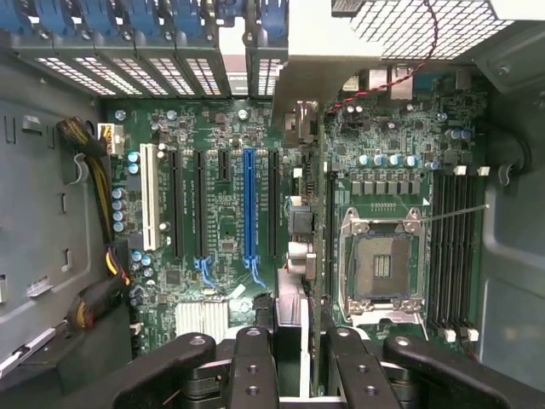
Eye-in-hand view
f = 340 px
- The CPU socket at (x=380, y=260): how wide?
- 8 cm
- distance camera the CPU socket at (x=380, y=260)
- 30 cm
